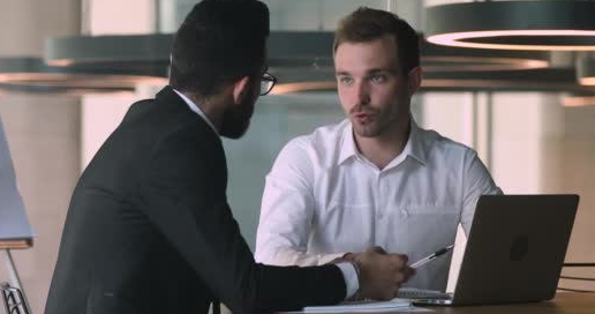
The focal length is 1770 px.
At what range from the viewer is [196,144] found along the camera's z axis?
3.81 m

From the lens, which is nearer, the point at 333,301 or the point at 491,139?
the point at 333,301

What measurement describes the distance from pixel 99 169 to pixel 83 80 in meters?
4.34

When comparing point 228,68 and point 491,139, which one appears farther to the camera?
point 491,139

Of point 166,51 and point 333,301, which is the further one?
point 166,51

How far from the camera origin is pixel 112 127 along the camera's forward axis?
838cm

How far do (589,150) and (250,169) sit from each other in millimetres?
2110

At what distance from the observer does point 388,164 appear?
17.5 feet

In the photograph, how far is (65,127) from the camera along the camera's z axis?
836cm

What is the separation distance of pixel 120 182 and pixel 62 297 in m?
0.29

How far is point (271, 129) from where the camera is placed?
28.1ft

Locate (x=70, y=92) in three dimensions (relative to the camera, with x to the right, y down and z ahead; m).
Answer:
(-1.06, -0.30, 8.29)

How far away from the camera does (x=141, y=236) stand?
12.6 ft

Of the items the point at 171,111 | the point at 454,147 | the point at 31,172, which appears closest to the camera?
the point at 171,111

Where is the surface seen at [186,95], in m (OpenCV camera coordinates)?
(-0.25, -0.14, 4.02)

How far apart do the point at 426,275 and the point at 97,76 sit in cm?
324

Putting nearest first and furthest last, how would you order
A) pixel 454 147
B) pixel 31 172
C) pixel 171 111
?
pixel 171 111 → pixel 454 147 → pixel 31 172

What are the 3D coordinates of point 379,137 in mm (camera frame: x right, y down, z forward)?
(248, -57, 5319)

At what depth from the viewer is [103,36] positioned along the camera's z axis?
8.29 m

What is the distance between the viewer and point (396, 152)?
5.34 metres

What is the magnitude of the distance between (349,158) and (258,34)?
1.30 metres

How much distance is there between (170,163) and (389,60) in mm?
1608

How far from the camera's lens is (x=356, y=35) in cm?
520
